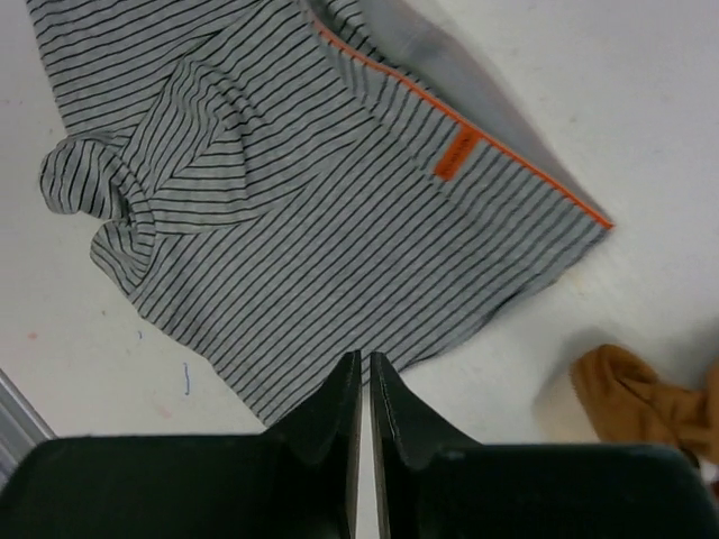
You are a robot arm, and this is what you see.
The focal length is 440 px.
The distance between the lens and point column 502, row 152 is 23 centimeters.
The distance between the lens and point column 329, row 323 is 27 centimeters.
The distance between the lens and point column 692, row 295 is 22 centimeters.
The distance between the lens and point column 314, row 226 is 26 centimeters.
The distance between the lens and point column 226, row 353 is 29 centimeters.
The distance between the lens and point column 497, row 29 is 22 centimeters.
